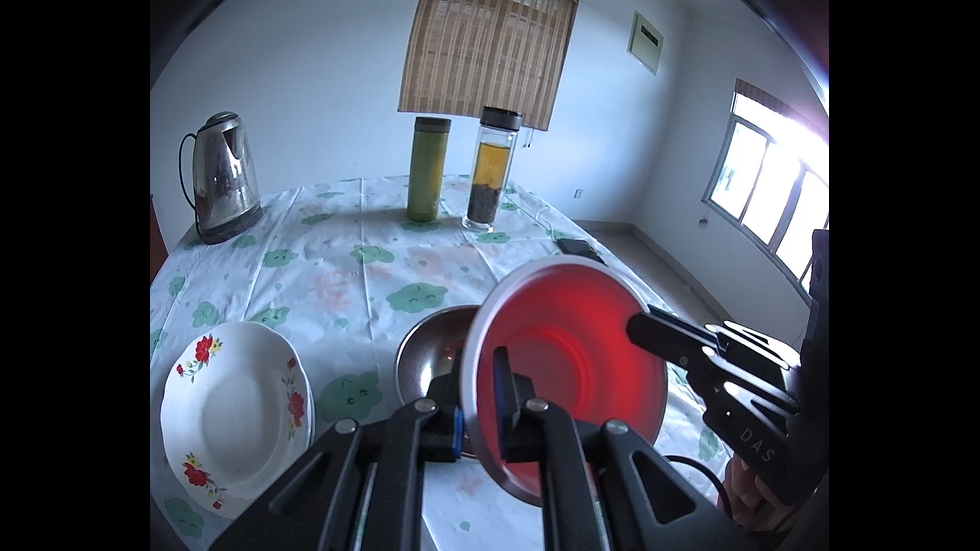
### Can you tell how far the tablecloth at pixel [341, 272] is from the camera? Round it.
roughly 12 inches

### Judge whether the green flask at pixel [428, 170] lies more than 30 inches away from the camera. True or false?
false

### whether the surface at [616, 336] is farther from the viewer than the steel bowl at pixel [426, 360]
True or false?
false

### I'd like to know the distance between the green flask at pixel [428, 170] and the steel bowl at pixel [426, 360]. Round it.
roughly 13 inches

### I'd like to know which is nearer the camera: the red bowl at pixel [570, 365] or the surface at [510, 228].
the red bowl at pixel [570, 365]

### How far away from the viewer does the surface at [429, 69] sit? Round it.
roughly 47 inches

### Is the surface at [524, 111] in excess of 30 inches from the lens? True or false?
true

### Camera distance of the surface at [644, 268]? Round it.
roughly 90 inches

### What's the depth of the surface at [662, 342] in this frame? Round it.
roughly 4 inches

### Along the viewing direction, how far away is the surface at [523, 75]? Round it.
roughly 55 inches

